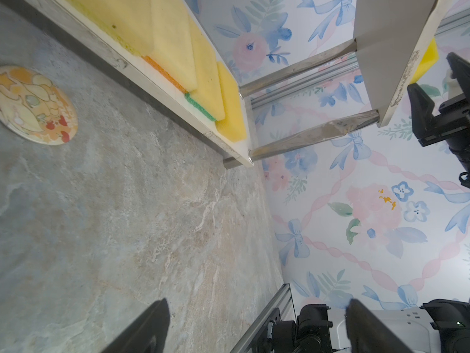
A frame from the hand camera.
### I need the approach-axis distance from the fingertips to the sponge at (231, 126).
approx. 28.7 cm

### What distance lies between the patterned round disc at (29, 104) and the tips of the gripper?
approx. 22.2 cm

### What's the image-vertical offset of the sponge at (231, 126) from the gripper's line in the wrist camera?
up: 2.3 cm

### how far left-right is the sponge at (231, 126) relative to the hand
left: 3.7 cm

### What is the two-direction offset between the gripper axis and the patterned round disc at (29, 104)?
left: 17.5 cm, up: 7.1 cm

